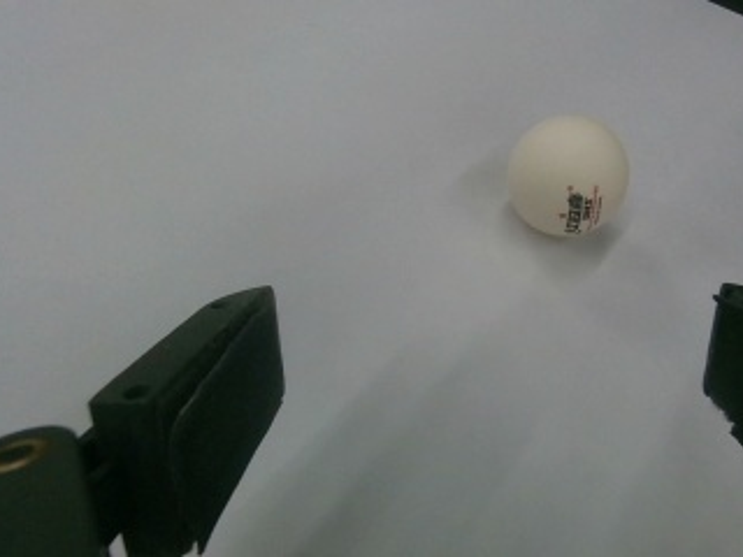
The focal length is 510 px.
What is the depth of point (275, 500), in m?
0.12
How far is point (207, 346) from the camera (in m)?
0.07
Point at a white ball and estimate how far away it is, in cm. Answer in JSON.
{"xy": [567, 163], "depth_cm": 15.3}
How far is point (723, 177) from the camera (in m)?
0.21
